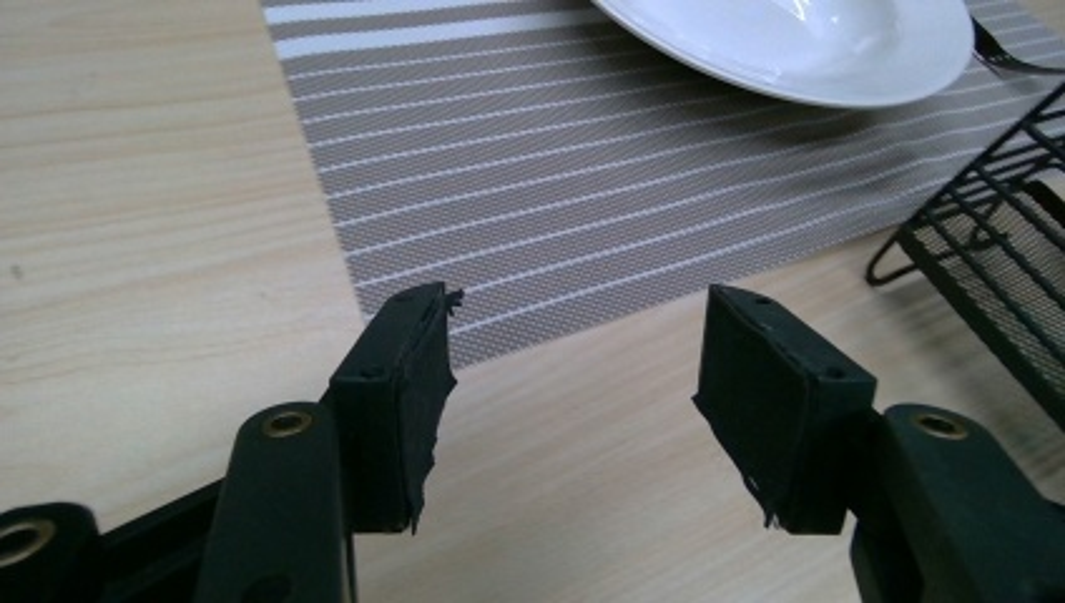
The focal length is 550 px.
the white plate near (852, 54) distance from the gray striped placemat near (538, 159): 178mm
